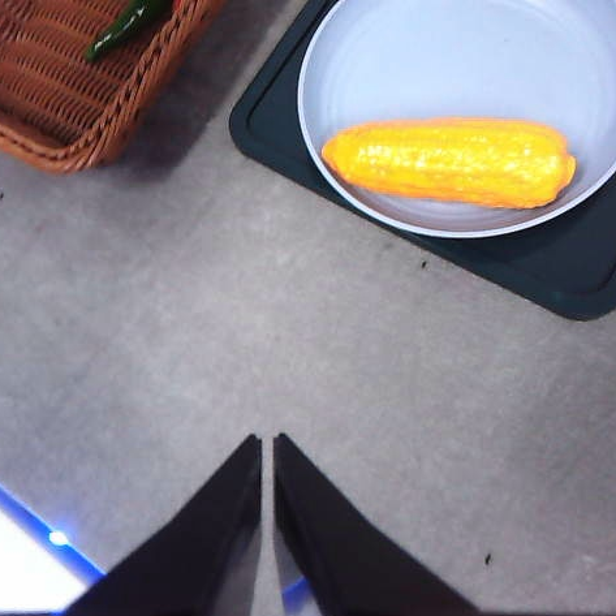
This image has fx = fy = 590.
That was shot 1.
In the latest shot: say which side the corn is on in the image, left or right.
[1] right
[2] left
1
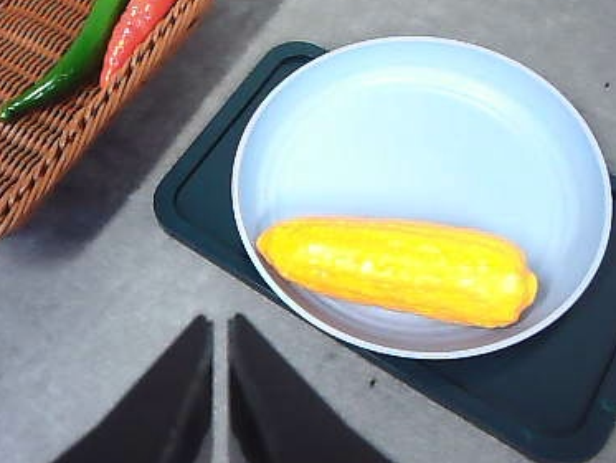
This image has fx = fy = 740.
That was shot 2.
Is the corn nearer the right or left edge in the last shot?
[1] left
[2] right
2
